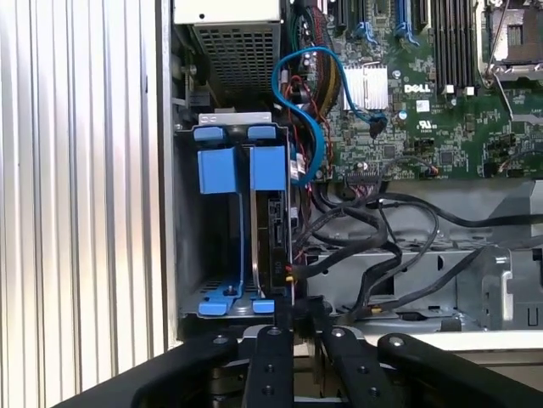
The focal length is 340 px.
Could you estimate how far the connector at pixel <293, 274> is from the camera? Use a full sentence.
The distance from the camera to the connector at pixel <293, 274> is 20.2 cm.

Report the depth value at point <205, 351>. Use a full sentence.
Point <205, 351> is at a depth of 10.4 cm.

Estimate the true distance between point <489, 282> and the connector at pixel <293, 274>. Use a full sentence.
The vector from point <489, 282> to the connector at pixel <293, 274> has a length of 12.9 cm.

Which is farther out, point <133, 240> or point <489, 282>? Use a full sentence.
Out of point <133, 240> and point <489, 282>, the one further from the camera is point <133, 240>.

